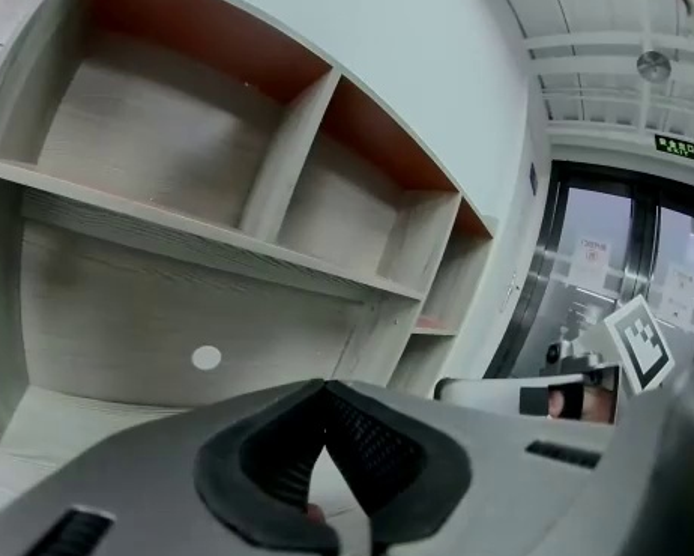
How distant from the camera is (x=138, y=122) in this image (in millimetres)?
177

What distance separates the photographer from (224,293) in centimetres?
31.9

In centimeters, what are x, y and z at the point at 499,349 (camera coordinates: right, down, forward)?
(145.2, 67.6, 191.5)

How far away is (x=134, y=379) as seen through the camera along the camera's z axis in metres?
0.257

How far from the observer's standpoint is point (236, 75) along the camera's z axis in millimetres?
227

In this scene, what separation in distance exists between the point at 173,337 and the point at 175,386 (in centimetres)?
10.2

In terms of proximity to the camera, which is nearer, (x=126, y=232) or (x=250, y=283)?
(x=126, y=232)

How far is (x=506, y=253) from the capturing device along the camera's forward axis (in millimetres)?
1265

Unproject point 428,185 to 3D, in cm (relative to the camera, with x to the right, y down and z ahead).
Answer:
(16.7, -18.5, 42.8)

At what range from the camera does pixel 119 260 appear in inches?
8.36

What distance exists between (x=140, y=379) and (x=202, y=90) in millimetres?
448

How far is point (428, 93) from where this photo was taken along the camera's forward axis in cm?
45.0

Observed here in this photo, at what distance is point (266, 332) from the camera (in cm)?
38.5

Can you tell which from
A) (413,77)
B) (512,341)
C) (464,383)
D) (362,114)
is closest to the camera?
(464,383)

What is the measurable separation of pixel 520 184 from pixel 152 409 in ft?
5.961

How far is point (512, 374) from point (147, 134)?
266.8 cm

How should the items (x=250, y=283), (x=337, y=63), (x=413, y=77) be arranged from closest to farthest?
(x=337, y=63), (x=250, y=283), (x=413, y=77)

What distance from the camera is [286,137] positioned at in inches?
9.32

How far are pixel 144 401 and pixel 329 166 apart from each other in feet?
1.729

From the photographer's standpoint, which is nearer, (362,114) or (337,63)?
(337,63)

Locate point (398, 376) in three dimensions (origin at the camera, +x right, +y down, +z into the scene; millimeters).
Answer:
(167, 311, 684)

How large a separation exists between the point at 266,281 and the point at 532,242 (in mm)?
2226

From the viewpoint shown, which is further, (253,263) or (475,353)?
(475,353)
